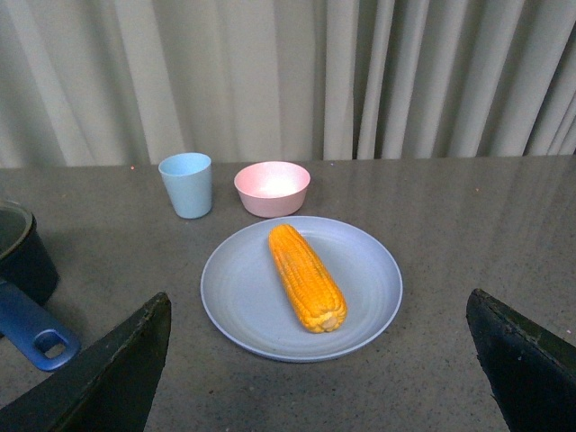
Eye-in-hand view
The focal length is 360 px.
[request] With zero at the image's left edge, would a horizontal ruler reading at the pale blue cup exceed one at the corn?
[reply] no
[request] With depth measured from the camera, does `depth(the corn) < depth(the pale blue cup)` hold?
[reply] yes
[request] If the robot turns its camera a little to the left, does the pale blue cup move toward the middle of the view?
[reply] yes
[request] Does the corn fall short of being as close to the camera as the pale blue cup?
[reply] no
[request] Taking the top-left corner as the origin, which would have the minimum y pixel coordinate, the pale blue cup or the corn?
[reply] the pale blue cup
